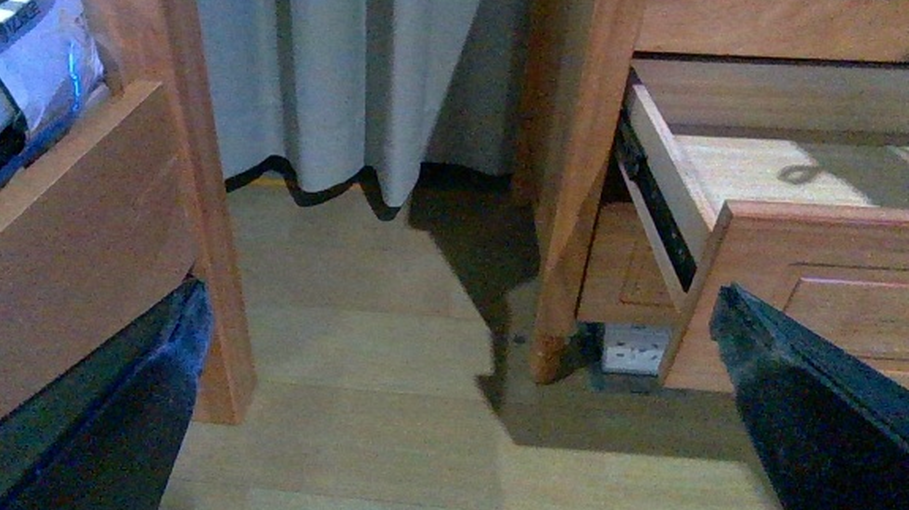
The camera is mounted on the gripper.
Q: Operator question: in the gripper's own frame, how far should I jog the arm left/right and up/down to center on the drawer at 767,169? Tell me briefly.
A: Shift 26.0 cm right and 15.7 cm down.
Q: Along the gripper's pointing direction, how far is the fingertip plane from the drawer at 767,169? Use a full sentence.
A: For the fingertips to be even with the drawer at 767,169, the arm must advance 32.3 cm.
